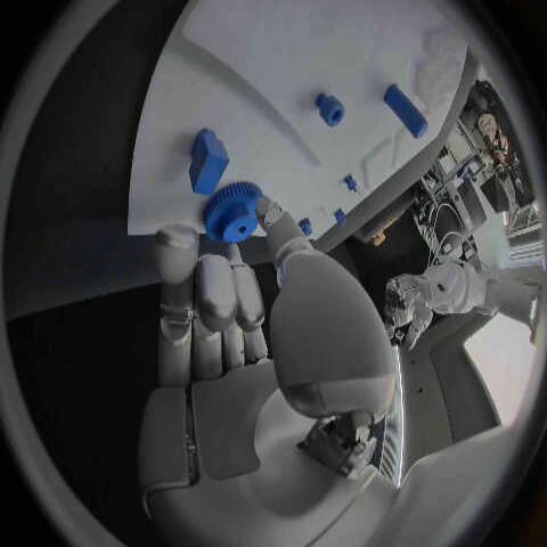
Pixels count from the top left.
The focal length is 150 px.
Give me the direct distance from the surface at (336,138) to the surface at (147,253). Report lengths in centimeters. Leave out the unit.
20.1
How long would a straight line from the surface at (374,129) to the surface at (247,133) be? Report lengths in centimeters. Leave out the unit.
13.2
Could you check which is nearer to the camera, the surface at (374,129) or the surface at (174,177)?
surface at (174,177)
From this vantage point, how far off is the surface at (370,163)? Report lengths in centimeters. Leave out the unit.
16.4
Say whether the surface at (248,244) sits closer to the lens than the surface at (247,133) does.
no
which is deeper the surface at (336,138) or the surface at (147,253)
surface at (147,253)
